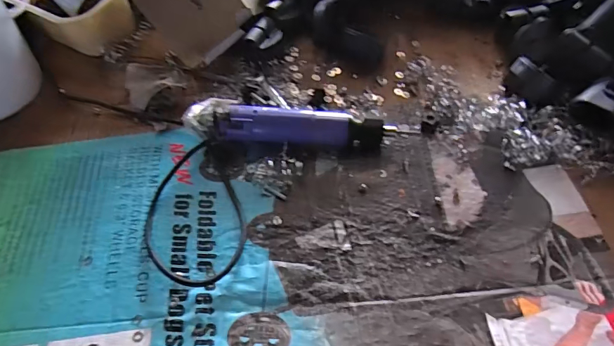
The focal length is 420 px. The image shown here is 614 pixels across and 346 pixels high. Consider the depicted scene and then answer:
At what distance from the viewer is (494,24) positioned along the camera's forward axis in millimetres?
632

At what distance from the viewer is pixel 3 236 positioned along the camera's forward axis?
18.61 inches

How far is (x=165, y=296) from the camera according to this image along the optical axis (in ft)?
1.387

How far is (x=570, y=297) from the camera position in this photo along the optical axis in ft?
1.318

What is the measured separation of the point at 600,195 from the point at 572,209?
1.41 inches

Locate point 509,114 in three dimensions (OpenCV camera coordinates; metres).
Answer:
(0.248, -0.072, 0.510)

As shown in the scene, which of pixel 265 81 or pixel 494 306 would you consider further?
pixel 265 81

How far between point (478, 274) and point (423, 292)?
2.35 inches

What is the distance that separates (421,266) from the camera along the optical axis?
43.1 centimetres

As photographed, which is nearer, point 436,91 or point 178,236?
point 178,236

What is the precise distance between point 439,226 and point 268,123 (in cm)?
23.1

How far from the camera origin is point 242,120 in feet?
1.640

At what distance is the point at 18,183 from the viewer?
51.3 centimetres

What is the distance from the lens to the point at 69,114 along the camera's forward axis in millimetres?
580

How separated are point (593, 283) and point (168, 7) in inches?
24.92

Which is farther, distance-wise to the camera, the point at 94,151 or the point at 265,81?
the point at 265,81

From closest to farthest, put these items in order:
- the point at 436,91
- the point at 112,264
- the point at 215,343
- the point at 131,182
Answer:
the point at 215,343 → the point at 112,264 → the point at 131,182 → the point at 436,91

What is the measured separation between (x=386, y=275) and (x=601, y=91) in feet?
1.083

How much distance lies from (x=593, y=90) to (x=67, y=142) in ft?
2.158

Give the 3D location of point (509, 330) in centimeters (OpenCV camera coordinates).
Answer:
(18.9, 14.7, 38.5)

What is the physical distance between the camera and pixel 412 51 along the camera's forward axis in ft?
2.075

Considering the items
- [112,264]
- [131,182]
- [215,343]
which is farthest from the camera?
[131,182]

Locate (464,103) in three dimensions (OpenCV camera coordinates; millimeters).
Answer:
(202, -90, 537)
